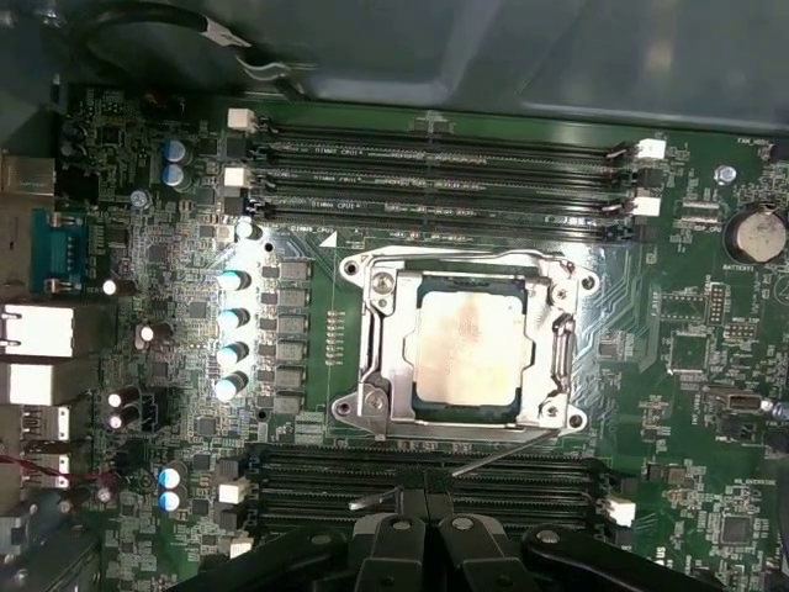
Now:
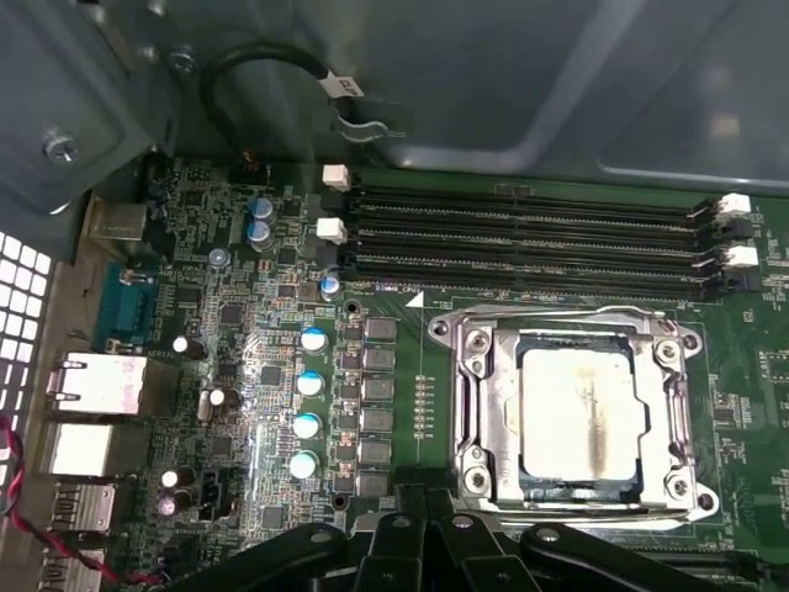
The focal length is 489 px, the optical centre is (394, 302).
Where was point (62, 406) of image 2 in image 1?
[7, 350]
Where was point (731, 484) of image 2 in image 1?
[602, 406]
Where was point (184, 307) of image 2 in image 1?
[114, 247]
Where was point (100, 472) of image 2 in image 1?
[49, 403]
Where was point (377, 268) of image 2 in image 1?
[291, 210]
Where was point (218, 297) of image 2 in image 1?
[145, 237]
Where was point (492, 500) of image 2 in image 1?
[388, 418]
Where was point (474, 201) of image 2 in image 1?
[389, 139]
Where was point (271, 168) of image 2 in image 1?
[185, 101]
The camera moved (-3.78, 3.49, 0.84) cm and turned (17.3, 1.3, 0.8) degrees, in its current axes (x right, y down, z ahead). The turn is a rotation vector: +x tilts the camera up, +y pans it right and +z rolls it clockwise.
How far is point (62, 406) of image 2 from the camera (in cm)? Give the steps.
In image 1: (7, 350)
Lens distortion: small
Without the rotation = (7, 350) rotated by (-17.3, -1.3, -0.8) degrees = (-43, 518)
Shift in y = 518 - 406 = 112 px
Pixels from centre = 518 - 302 = 216 px
Depth = (focal length * move down - pixels from centre * move ahead) / shift = (489 * 3.49 - 216 * 0.84) / 112 = (1706.61 - 181.44) / 112 = 1525.17 / 112 = 13.6 cm
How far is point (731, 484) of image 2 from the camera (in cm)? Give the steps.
In image 1: (602, 406)
Lens distortion: small
Without the rotation = (602, 406) rotated by (-17.3, -1.3, -0.8) degrees = (616, 571)
Shift in x = 616 - 731 = -115 px
Pixels from centre = 616 - 394 = 222 px
Depth = (focal length * move right - pixels from centre * move ahead) / shift = (489 * (-3.78) - 222 * 0.84) / (-115) = (-1848.42 - 186.48) / (-115) = -2034.9 / (-115) = 17.7 cm
